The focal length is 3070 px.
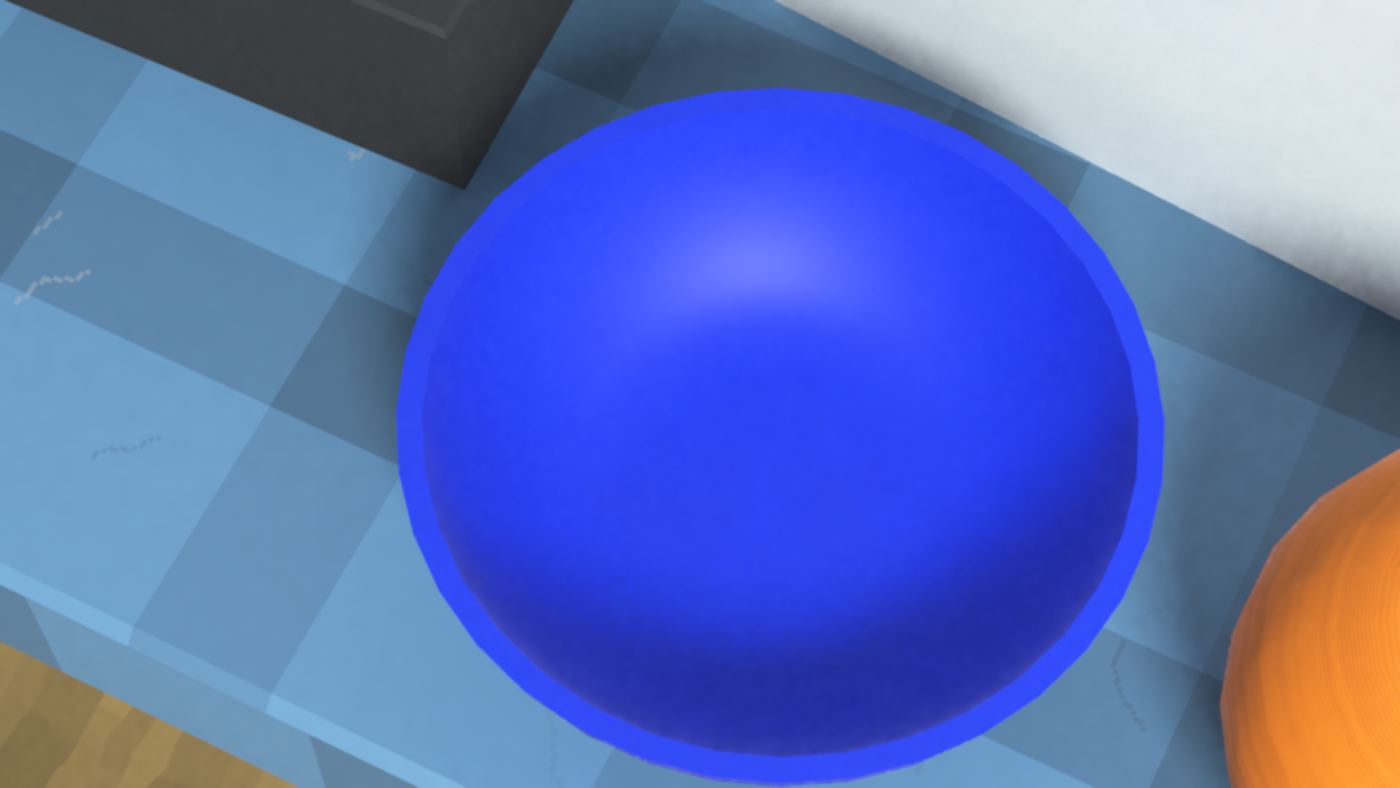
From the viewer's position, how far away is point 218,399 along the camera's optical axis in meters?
0.39

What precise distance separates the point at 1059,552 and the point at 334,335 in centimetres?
9.7

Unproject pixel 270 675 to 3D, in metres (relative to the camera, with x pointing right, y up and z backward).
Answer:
(-0.052, -0.034, -0.372)

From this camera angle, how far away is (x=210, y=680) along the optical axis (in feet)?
1.23

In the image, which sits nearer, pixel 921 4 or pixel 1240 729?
pixel 1240 729

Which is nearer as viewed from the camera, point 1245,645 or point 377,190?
point 1245,645

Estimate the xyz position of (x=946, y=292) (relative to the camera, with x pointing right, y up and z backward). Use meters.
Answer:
(0.031, 0.013, -0.384)

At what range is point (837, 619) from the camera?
37.2cm

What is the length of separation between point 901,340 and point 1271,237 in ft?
0.17

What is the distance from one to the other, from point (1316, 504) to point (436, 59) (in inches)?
4.66

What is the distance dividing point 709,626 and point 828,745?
0.084 feet

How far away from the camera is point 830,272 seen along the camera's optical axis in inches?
15.27

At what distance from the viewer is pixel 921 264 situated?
384mm

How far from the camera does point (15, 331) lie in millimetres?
393

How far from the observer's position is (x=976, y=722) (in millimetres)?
341

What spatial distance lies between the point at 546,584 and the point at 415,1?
0.07m

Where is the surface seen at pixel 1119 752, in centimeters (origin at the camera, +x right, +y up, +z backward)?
(5.0, -4.3, -36.9)

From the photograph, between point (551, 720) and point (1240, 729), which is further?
point (551, 720)

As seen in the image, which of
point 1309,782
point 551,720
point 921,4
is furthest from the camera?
point 921,4

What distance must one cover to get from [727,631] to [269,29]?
96mm

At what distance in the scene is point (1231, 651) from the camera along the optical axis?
0.34m

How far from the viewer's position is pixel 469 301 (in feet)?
1.21

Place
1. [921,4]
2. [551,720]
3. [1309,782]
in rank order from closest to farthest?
[1309,782]
[551,720]
[921,4]
